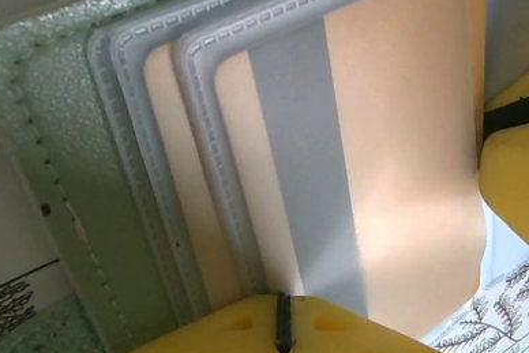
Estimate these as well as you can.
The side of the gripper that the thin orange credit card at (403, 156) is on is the right.
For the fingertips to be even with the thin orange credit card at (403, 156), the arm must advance 0.017 m.
